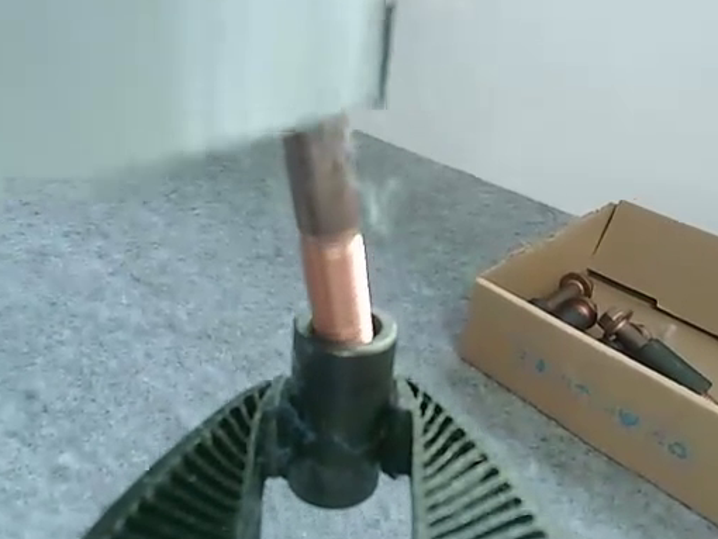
Distance, the black sleeve at pixel (337, 377) to the point at (437, 141), in cm?
48.4 cm

Taking depth into account, what's the distance between the point at (280, 99) and the point at (420, 306), in cm?
30.8 cm

How far away does the black sleeve at pixel (337, 377) sit from the point where this was shot, in cm?
10.5 cm

I'm trying to figure out how much farther back the point at (549, 117) is than the point at (224, 351). Any idea, in cm?
15.7 cm

The point at (235, 220) to the point at (224, 351), how far, in cm?
14.2 cm

Between the point at (280, 99) and the point at (235, 220), what's closest to the camera?
the point at (280, 99)

The point at (575, 425) is how far from the point at (549, 117), in cm?
27.5 cm

So how far away from us is the point at (420, 306) in this picture, in cm?
37.7 cm

